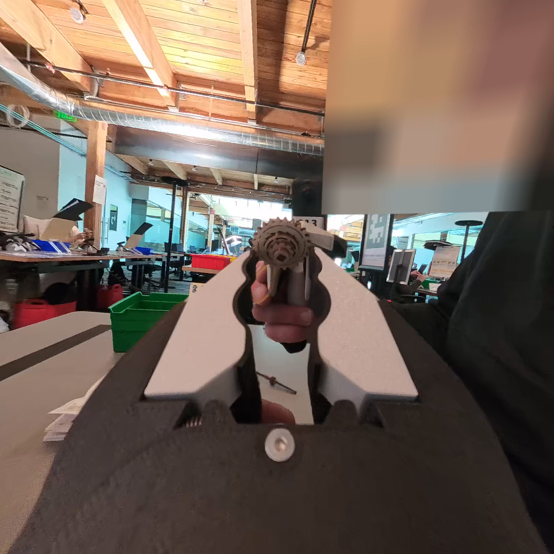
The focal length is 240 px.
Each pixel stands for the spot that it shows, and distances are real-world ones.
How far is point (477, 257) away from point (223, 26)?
12.696 feet

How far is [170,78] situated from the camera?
139.62 inches

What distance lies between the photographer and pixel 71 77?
344.0 cm

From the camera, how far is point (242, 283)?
0.10m

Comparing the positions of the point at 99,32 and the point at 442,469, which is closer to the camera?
the point at 442,469

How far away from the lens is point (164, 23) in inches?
112.39

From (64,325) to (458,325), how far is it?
0.90 metres

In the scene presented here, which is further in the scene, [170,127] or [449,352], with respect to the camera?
[170,127]

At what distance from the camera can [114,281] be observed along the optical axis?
11.487 feet

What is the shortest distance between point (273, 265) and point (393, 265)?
91.11 inches

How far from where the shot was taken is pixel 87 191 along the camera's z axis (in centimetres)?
402.2

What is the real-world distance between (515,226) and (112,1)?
12.020ft

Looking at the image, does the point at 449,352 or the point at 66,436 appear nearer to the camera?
the point at 66,436

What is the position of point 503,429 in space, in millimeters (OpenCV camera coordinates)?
(198, 133, 208)

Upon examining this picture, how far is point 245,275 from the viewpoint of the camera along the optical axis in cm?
10.9

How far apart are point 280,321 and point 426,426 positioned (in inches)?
7.76

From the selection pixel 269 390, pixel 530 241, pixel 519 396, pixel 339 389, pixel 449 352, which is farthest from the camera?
pixel 269 390

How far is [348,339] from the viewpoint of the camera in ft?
0.25

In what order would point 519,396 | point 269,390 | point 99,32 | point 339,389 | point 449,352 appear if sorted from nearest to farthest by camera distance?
point 339,389 < point 519,396 < point 449,352 < point 269,390 < point 99,32

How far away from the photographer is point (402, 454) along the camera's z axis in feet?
0.15

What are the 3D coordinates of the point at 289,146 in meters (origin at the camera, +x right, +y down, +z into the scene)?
(0.215, -2.083, 3.875)

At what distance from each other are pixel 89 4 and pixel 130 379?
4520mm

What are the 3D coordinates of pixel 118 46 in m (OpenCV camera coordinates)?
(-2.108, -3.068, 3.284)
